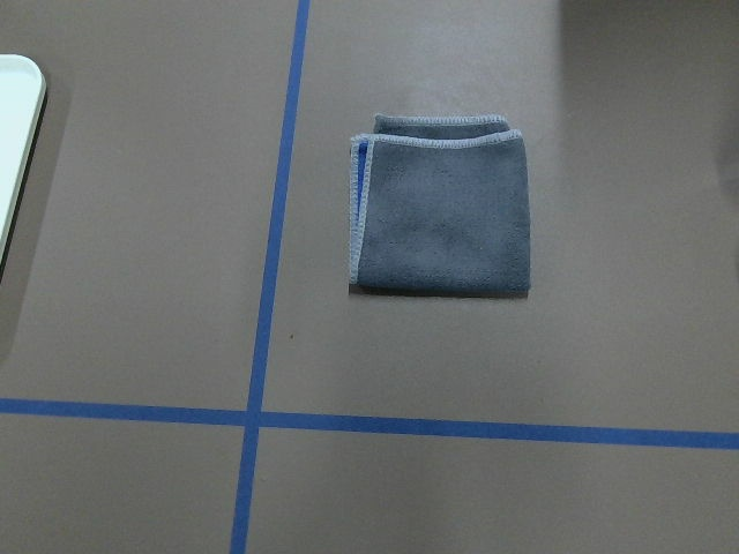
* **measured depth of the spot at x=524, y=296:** 37.0 cm.
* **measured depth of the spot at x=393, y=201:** 38.5 cm.
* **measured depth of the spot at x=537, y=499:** 33.3 cm.
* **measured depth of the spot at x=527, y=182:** 37.5 cm.
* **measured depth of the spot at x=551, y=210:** 38.7 cm.
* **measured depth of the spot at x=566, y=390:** 35.0 cm.
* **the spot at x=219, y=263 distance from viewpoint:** 39.3 cm.
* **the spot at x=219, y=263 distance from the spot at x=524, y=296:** 22.0 cm.
